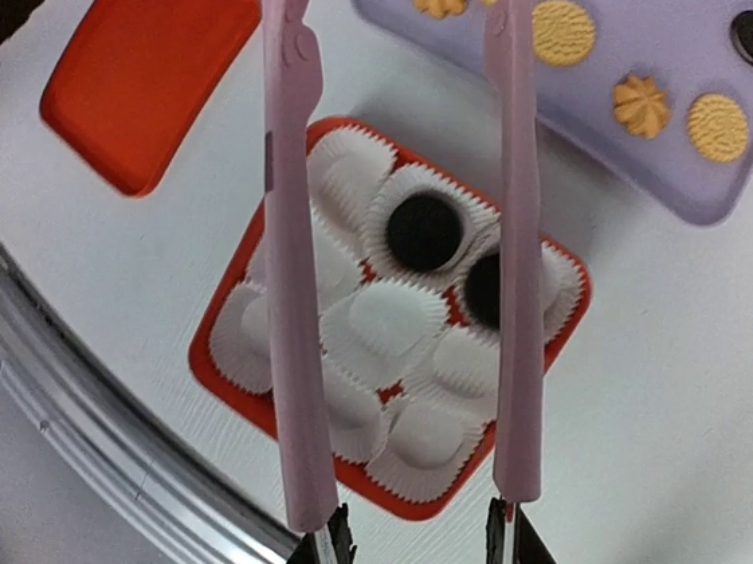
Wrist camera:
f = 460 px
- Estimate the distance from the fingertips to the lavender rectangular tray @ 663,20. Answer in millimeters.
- 344 millimeters in a straight line.
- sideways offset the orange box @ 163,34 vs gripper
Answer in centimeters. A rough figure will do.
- 20 centimeters left to line up with the orange box @ 163,34.
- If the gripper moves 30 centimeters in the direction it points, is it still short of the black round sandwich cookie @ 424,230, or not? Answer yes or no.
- no
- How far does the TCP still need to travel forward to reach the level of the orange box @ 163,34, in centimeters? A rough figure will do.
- Approx. 30 centimeters.
